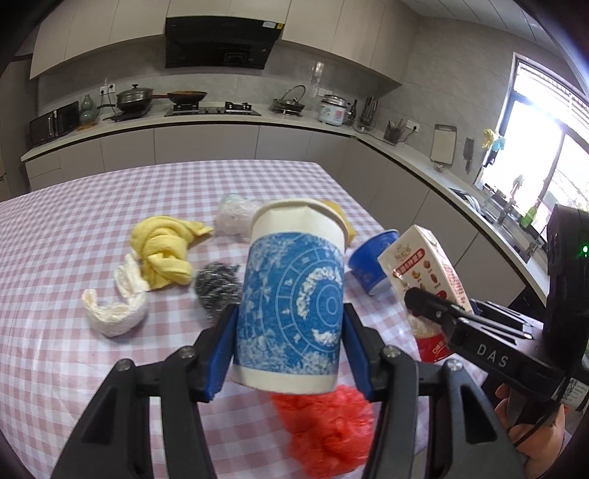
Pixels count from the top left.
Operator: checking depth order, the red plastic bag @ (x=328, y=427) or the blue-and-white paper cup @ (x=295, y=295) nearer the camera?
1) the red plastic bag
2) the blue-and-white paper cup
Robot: 2) the blue-and-white paper cup
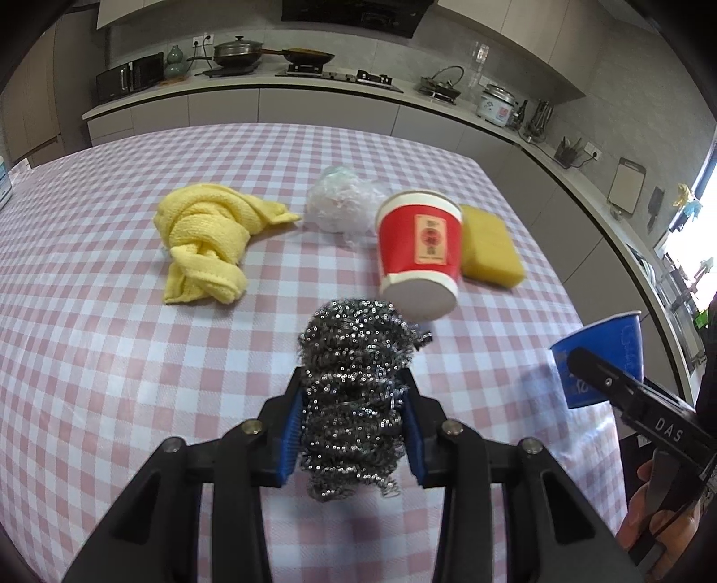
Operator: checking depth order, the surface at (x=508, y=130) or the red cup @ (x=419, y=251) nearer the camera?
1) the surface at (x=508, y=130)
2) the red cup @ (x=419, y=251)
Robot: 2) the red cup @ (x=419, y=251)
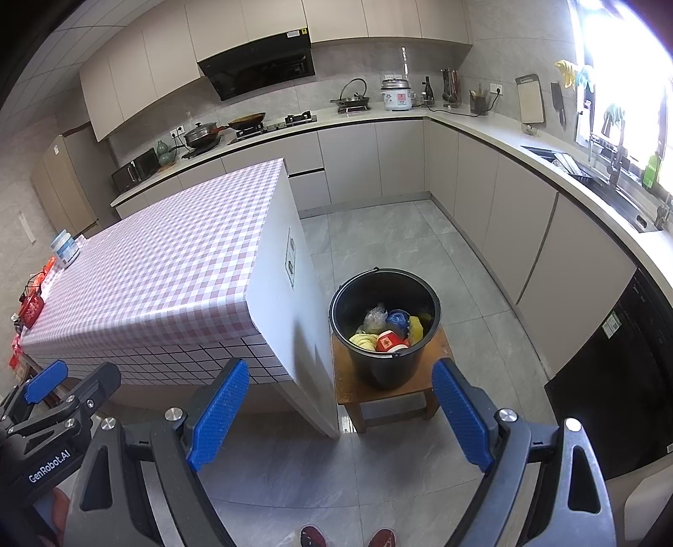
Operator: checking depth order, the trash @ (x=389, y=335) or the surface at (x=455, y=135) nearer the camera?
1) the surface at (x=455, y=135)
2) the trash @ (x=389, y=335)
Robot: 2) the trash @ (x=389, y=335)
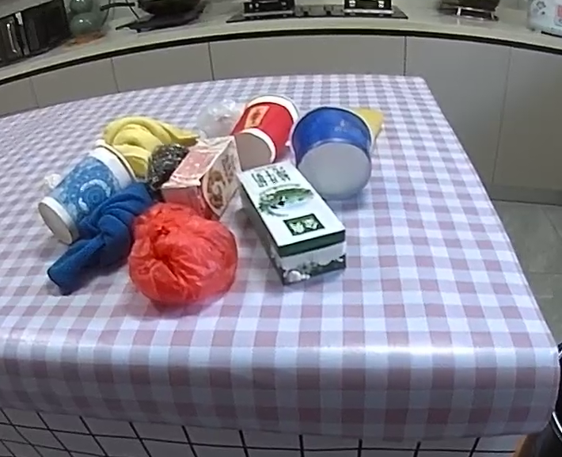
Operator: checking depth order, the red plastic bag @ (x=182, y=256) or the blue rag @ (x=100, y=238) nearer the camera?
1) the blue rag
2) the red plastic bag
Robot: 2) the red plastic bag
